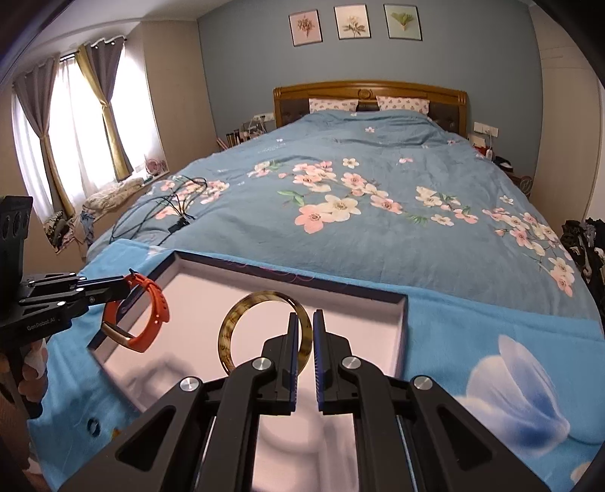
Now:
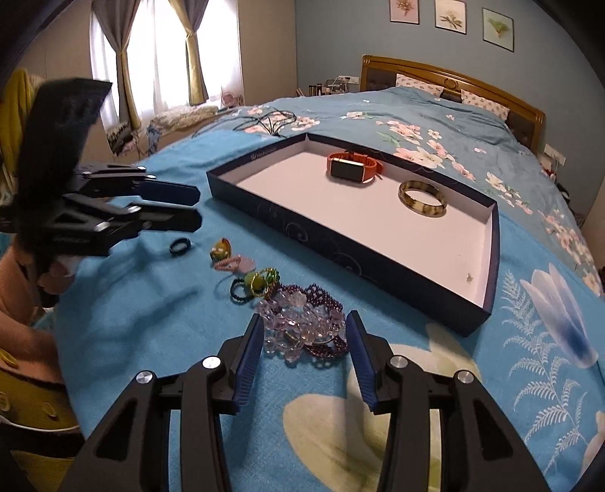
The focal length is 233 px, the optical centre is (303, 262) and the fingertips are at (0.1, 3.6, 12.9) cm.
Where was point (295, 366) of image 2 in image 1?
out of view
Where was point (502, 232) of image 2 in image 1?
[425, 334]
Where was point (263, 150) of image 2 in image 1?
[131, 298]
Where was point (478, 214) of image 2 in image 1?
[388, 313]
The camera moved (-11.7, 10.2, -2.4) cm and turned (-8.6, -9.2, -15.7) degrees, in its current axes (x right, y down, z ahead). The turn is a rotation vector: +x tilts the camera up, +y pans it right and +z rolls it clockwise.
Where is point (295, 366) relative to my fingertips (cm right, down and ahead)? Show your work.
Match in image 1: out of view, so can't triangulate
Depth by eye ≈ 12.8 cm
Right of the camera ≈ -0.5 cm
Down from the camera ≈ 6.2 cm
Offset = (right, down, depth) - fingertips = (-0.5, 6.2, 12.8) - (0.1, 3.6, 12.9) = (-0.6, 2.6, -0.1) cm
If I closed now, would that point be between the fingertips? no
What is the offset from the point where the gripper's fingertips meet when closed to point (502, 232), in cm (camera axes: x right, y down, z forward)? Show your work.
Match in image 1: (425, 334)
Lens distortion: too large to triangulate
Depth by eye ≈ 20.4 cm
Right of the camera ≈ 24.2 cm
Down from the camera ≈ -3.6 cm
Offset = (right, down, depth) - fingertips = (24.2, -3.6, 20.4) - (0.1, 3.6, 12.9) = (24.1, -7.2, 7.5) cm
If I closed now, would that point be between the fingertips? no
